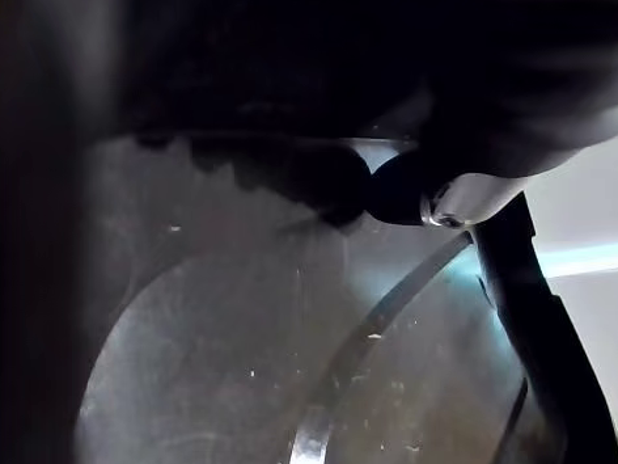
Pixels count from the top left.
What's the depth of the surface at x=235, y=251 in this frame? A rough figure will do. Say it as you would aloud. Four inches
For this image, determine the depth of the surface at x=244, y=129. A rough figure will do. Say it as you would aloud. Four inches
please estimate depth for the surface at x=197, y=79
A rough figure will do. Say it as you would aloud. Four inches
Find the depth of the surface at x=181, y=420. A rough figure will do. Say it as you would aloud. Three inches
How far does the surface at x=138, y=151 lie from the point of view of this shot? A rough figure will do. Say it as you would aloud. Four inches
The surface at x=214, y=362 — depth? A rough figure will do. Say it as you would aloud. Three inches
